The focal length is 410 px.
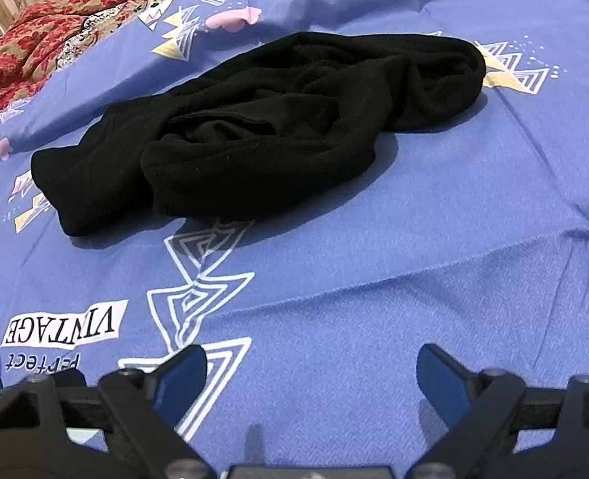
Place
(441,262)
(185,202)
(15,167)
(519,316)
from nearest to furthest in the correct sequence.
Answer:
(519,316) → (441,262) → (185,202) → (15,167)

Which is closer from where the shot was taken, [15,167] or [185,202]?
[185,202]

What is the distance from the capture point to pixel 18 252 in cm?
45.1

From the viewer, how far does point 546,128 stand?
0.278 metres

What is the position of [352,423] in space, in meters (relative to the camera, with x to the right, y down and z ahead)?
(0.027, 0.088, 0.194)

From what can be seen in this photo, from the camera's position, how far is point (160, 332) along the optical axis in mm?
284

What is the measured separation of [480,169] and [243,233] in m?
0.179

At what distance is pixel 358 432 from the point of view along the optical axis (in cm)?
18.9

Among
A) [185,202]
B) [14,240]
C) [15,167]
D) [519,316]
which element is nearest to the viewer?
[519,316]

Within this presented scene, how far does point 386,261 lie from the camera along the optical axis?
0.251 m

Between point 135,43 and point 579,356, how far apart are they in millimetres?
756

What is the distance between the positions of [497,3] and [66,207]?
0.577 metres

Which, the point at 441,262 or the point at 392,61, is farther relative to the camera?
the point at 392,61

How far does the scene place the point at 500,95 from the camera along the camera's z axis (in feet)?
1.072

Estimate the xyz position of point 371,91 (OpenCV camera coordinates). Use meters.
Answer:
(0.055, -0.109, 0.301)

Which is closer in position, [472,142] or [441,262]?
[441,262]

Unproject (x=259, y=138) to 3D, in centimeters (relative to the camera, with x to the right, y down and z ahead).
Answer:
(-2.3, -6.4, 27.1)

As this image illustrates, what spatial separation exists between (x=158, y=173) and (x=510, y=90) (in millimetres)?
293

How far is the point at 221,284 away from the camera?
0.294 metres

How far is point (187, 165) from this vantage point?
0.273 meters

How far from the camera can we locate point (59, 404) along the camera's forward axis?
78 millimetres

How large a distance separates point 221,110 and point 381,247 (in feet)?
0.492

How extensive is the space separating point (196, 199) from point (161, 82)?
438 millimetres
